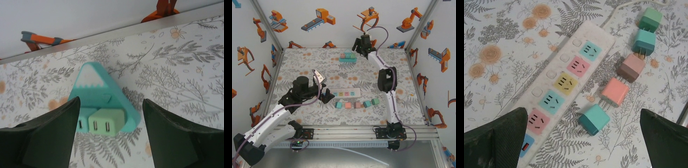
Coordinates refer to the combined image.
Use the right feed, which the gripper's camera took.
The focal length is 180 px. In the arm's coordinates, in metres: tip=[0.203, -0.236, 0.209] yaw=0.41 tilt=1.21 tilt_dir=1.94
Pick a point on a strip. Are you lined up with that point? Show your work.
Strip: at (573, 69)
Where the gripper would land, going straight down: (572, 135)
Offset right in the image ≈ -0.001 m
Offset up in the image ≈ 0.117 m
Image right, in the arm's axes = (cos(yaw), sin(yaw)) = (cos(0.41), sin(0.41)) = (0.917, 0.399)
Image up, in the arm's axes = (-sin(yaw), cos(yaw)) = (-0.399, 0.917)
Move = offset right * image right + offset up * image up = -0.001 * (0.917, 0.399) + 0.117 * (-0.399, 0.917) = (-0.048, 0.107) m
Goal = tip + move = (0.203, -0.236) + (-0.048, 0.107) = (0.155, -0.129) m
Distance to move = sqrt((-0.048)^2 + 0.107^2) = 0.117 m
Lined up (within 0.02 m)? 0.117 >= 0.02, so no
